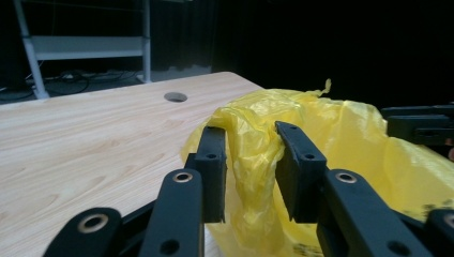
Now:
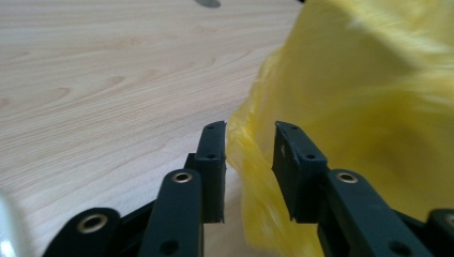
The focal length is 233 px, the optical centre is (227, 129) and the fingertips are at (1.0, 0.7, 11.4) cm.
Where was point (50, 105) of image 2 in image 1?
[41, 212]
